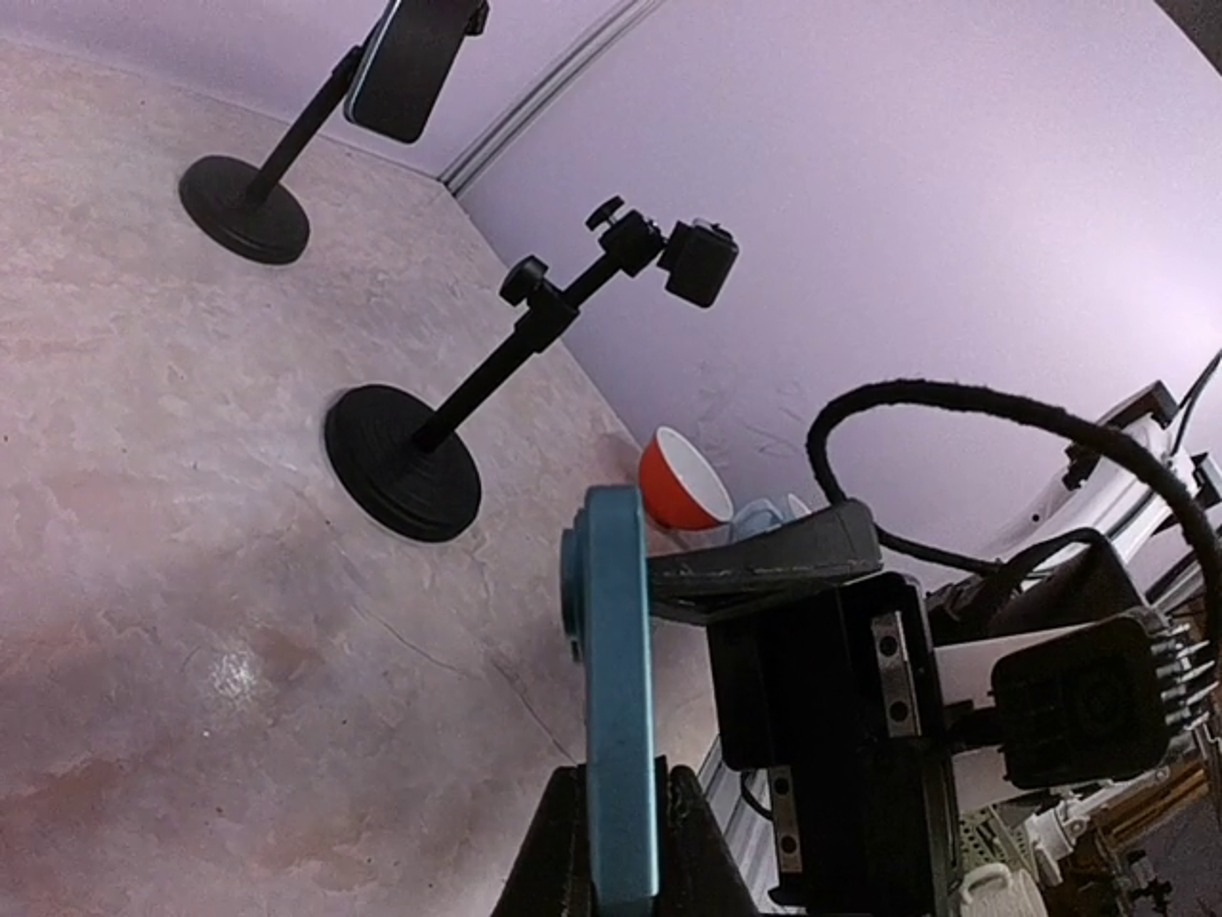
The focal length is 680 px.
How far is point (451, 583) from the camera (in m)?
0.376
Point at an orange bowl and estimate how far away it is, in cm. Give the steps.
Position in the image: (684, 497)
Edge pixels: (645, 451), (713, 526)
Size in pixels = √((713 − 645)² + (526 − 451)²) = 101 px
True size ≈ 9.7 cm
Depth = focal length × true size / size in pixels = 680 × 9.7 / 101 = 65.3 cm
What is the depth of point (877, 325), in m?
0.735
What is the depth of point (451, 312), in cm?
60.5
